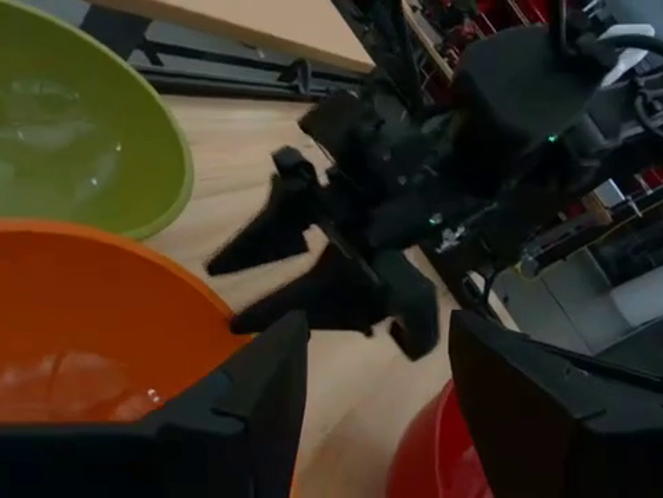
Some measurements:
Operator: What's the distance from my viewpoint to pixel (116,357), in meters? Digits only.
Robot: 0.282
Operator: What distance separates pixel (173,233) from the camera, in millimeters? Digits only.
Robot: 402
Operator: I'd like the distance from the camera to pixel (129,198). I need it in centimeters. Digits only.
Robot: 33.8
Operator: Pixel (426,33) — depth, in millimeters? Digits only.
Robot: 2741
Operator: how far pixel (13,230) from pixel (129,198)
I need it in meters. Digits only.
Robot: 0.129
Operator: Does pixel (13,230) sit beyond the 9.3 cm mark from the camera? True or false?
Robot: true
